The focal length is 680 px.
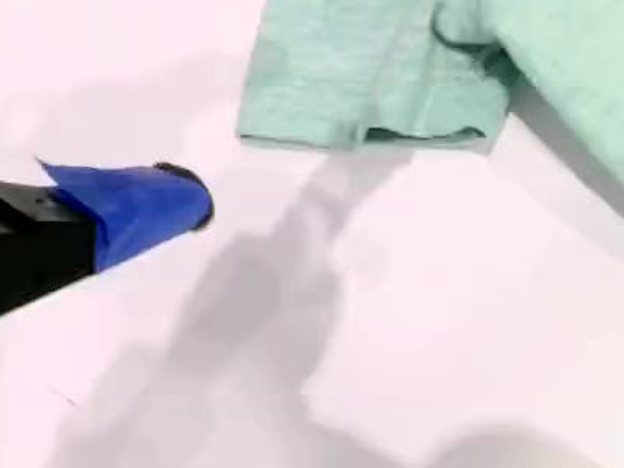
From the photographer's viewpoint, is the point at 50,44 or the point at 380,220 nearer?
the point at 380,220

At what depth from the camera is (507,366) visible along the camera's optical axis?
0.14 meters

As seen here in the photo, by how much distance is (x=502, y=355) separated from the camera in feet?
0.47

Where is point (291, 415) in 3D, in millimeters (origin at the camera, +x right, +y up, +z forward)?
(-5, -48, 166)

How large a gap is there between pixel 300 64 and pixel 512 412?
0.328 feet

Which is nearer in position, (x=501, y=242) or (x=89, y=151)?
(x=501, y=242)

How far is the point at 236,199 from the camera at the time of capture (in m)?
0.18

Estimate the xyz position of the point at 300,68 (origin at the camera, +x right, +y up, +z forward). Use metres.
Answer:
(-0.003, 0.046, 0.171)

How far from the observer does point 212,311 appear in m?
0.18

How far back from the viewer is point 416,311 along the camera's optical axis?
0.15 m

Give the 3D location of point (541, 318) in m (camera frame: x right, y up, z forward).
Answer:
(0.045, -0.018, 0.140)

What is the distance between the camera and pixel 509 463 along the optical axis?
14.0cm

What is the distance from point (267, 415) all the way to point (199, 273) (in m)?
0.05

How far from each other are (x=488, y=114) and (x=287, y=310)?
0.227 feet

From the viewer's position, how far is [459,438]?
5.71 inches

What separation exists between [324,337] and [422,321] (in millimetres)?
25

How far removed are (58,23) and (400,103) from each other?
145mm

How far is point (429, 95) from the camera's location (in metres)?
0.15

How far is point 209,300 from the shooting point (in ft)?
0.61

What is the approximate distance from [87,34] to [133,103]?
3.9 cm

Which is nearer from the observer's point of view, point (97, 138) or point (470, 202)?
point (470, 202)
